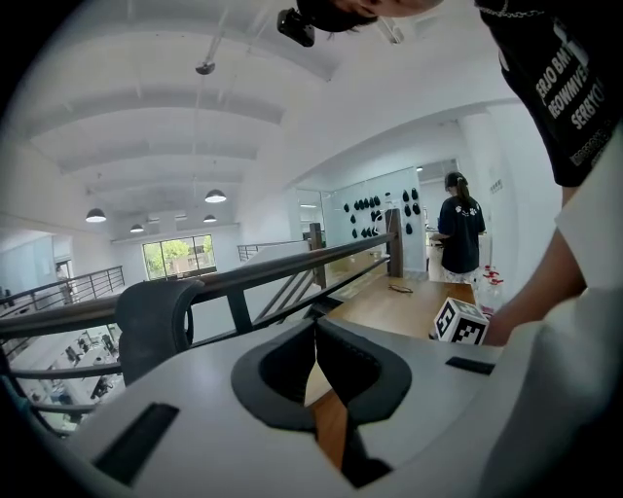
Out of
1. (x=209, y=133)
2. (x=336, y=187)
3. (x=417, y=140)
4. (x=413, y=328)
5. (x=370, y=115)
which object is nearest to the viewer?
(x=413, y=328)

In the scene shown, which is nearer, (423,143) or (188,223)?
(423,143)

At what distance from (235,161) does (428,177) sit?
23.220ft

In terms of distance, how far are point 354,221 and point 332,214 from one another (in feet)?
2.397

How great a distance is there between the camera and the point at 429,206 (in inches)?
201.60

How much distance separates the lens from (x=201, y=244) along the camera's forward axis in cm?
496.2

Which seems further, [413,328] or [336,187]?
[336,187]

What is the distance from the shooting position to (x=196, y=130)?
84.16 inches

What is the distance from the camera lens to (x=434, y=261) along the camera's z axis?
3.387m

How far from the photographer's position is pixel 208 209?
482.3cm

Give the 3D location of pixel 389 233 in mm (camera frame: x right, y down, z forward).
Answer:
(774, -141, 1380)

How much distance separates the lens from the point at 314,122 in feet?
6.439

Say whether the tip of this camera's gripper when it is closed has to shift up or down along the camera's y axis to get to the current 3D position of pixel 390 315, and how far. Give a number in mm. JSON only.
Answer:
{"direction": "down", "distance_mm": 232}

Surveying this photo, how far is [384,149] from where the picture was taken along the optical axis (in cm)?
190.9

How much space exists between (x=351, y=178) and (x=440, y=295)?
3501 mm

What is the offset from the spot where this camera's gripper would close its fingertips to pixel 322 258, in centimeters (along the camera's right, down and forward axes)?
(4.1, -0.1, 62.5)

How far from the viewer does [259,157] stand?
3.562 metres

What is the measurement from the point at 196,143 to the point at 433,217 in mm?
8363

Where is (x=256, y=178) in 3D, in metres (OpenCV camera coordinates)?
(-1.624, -2.004, 3.856)

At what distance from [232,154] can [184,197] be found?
2755 millimetres

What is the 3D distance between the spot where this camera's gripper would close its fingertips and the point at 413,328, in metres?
0.547

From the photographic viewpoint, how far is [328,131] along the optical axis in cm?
182.8

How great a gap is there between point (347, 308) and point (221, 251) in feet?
19.431

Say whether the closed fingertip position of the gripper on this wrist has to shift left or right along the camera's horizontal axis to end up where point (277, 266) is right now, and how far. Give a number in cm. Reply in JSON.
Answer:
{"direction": "left", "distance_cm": 14.9}

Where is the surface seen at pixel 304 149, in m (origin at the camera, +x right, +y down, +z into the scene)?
(-0.152, -1.717, 2.273)

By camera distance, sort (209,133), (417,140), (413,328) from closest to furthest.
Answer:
1. (413,328)
2. (417,140)
3. (209,133)

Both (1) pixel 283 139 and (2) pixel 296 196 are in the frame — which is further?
(2) pixel 296 196
